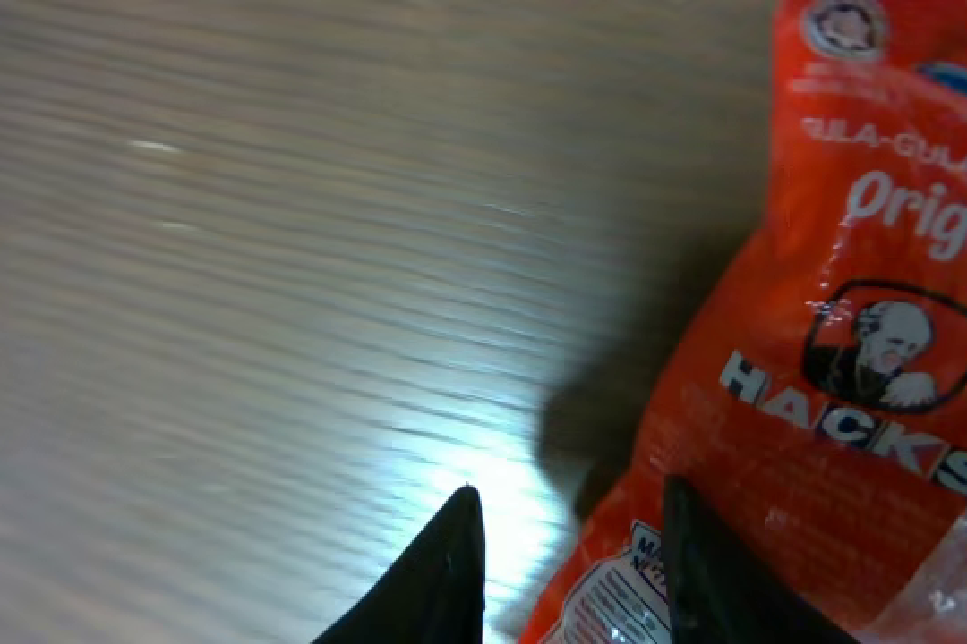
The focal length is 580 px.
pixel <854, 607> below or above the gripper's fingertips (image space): Below.
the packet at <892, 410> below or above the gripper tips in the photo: Above.
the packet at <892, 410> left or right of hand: Right.
